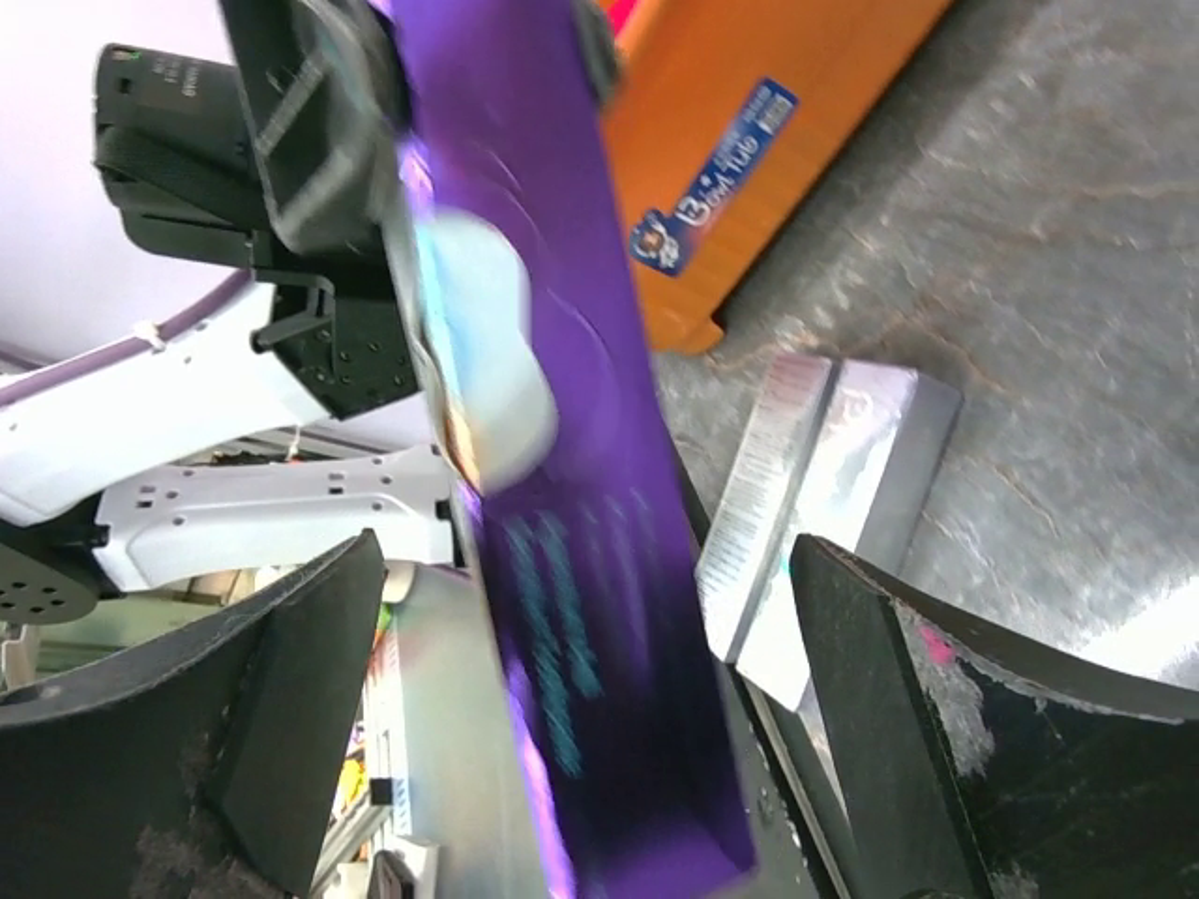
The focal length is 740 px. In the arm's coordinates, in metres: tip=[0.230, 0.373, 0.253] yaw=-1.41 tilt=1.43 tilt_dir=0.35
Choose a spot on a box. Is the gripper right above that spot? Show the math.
Box: at (739, 102)
Spot straight below the gripper: (586, 553)
Offset right in the picture ≈ -0.047 m (as if seen from straight overhead; perspective puts the point's pixel right of the landing spot)
Offset up in the picture ≈ 0.288 m
Picture right, in the arm's axes = (cos(yaw), sin(yaw)) = (cos(-1.41), sin(-1.41)) = (0.160, -0.987)
Picture up, in the arm's axes = (-sin(yaw), cos(yaw)) = (0.987, 0.160)
Move = offset right × picture right + offset up × picture up = -0.047 × (0.160, -0.987) + 0.288 × (0.987, 0.160) = (0.277, 0.092) m
Target = tip + move = (0.230, 0.373) + (0.277, 0.092) = (0.507, 0.465) m
Distance to move = √(0.277² + 0.092²) = 0.292 m
Lined up (within 0.02 m)? 0.292 ≥ 0.02, so no
